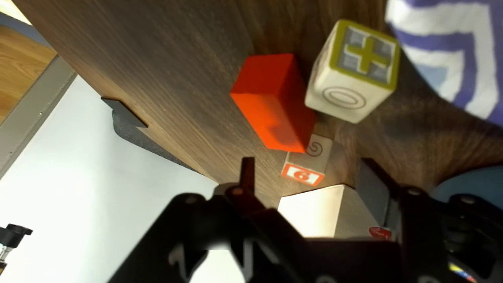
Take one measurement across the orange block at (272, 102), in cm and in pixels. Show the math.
Physical size ~ 6.7 cm
Edges: (254, 55), (292, 151)
Size in pixels = sqrt((292 - 254)**2 + (151 - 55)**2) = 103 px
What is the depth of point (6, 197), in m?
1.211
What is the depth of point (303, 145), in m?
0.186
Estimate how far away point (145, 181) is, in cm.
146.0
